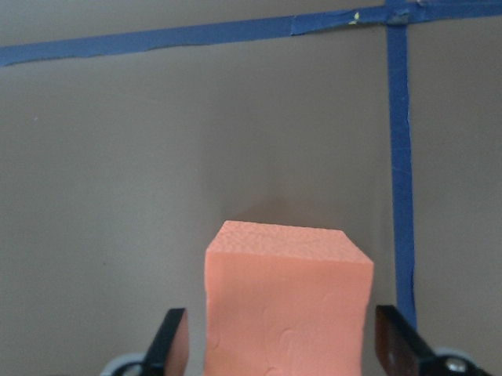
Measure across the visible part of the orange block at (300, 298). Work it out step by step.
Actual size: about 5.6 cm
Edges: (207, 298), (368, 298)
Size in the image = 368 - 207 = 161 px
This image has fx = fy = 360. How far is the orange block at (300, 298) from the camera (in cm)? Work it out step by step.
Distance = focal length * actual size / size in the image = 360 * 5.6 / 161 = 12.5 cm
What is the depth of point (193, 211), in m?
0.187
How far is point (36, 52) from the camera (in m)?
0.183
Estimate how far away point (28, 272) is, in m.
0.194
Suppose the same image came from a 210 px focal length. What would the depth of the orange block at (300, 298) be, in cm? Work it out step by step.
Distance = focal length * actual size / size in the image = 210 * 5.6 / 161 = 7.3 cm
